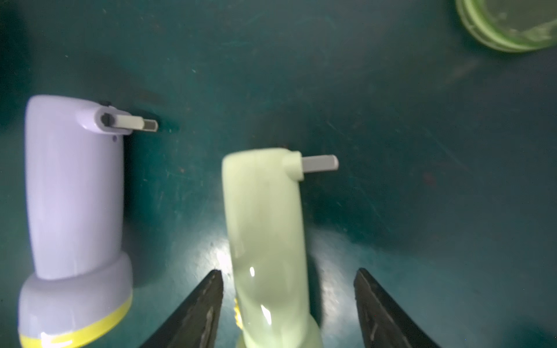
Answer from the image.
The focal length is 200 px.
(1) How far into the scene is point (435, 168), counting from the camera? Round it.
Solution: 4in
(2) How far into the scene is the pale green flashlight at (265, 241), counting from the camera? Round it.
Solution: 3in
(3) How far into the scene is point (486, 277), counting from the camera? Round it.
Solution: 4in
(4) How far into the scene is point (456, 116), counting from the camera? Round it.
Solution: 4in
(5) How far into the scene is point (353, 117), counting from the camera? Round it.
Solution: 4in
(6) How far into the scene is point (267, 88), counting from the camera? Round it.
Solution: 4in
